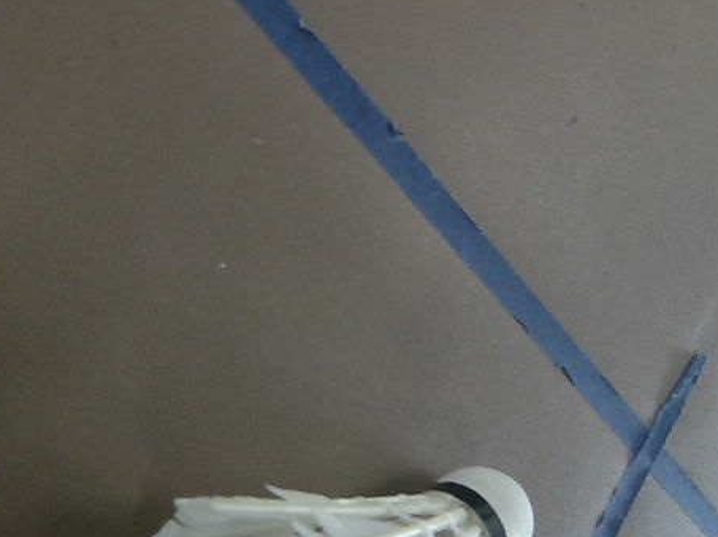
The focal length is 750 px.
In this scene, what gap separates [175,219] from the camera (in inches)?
6.43

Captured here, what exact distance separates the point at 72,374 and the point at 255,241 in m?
0.05

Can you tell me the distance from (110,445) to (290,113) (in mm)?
84

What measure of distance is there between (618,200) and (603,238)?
0.047 feet

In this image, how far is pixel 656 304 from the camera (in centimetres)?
24.4

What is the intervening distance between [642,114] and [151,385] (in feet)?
0.57

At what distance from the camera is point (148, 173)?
16.1 cm

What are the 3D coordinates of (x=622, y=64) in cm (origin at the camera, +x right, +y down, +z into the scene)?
(8.4, -6.5, 23.6)

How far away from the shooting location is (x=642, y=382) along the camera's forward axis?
0.24 meters

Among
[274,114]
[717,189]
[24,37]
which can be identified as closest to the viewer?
[24,37]

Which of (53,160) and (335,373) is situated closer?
(53,160)

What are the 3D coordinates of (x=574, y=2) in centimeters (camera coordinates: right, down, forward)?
(6.5, -8.0, 22.5)

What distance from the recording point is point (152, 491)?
0.528 feet

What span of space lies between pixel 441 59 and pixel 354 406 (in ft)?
0.31

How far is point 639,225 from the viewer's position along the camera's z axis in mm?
239

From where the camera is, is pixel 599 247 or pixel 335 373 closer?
pixel 335 373

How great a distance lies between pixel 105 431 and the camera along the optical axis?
156 mm

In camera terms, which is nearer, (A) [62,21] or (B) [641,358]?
(A) [62,21]

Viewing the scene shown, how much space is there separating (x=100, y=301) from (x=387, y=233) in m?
0.07

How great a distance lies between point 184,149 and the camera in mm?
165

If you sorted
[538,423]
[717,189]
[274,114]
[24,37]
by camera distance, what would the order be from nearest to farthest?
[24,37] → [274,114] → [538,423] → [717,189]

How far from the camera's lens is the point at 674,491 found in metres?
0.25

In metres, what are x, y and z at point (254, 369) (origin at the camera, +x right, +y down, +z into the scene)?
(-0.024, 0.023, 0.172)
